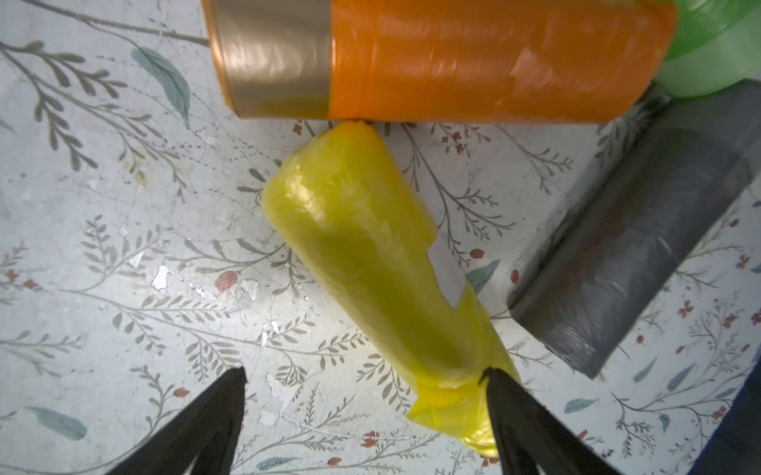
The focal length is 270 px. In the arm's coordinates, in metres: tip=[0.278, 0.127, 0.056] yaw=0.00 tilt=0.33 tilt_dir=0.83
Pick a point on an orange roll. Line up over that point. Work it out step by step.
Orange roll: pixel (452, 62)
Spot straight below the gripper: (349, 314)
Gap right in the image ≈ 0.024 m
Gap up in the image ≈ 0.099 m
Image right, in the arm's axes = (cos(yaw), sin(yaw)) = (cos(0.00), sin(0.00)) = (1.000, 0.000)
Image up, in the arm's axes = (-sin(yaw), cos(yaw)) = (0.000, 1.000)
Move = gap right · image right + gap up · image up = 0.024 · (1.000, 0.000) + 0.099 · (0.000, 1.000) = (0.024, 0.099) m
Target = tip + move = (0.278, 0.127) + (0.024, 0.099) = (0.302, 0.226) m
Length of the move = √(0.024² + 0.099²) = 0.102 m
Lined up to begin with (within 0.02 m)? 0.102 ≥ 0.02, so no
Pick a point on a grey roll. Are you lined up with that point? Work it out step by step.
Grey roll: pixel (639, 246)
Spot straight below the gripper: (349, 314)
Gap right in the image ≈ 0.139 m
Gap up in the image ≈ 0.037 m
Image right, in the arm's axes = (cos(yaw), sin(yaw)) = (cos(0.00), sin(0.00)) = (1.000, 0.000)
Image up, in the arm's axes = (-sin(yaw), cos(yaw)) = (0.000, 1.000)
Move = gap right · image right + gap up · image up = 0.139 · (1.000, 0.000) + 0.037 · (0.000, 1.000) = (0.139, 0.037) m
Target = tip + move = (0.278, 0.127) + (0.139, 0.037) = (0.417, 0.164) m
Length of the move = √(0.139² + 0.037²) = 0.144 m
Lined up (within 0.02 m)? 0.144 ≥ 0.02, so no
